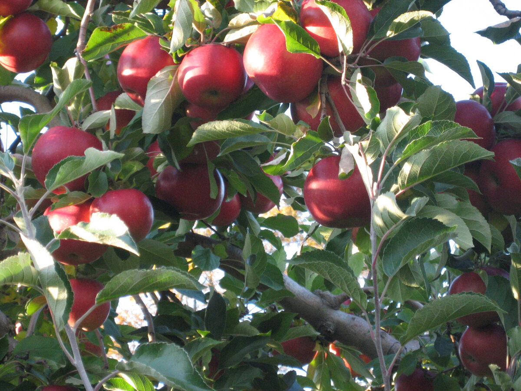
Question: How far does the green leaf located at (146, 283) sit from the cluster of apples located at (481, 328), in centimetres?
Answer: 51.7 centimetres

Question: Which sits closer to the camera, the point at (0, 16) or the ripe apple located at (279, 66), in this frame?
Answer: the ripe apple located at (279, 66)

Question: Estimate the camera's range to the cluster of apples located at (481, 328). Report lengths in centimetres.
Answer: 104.6 centimetres

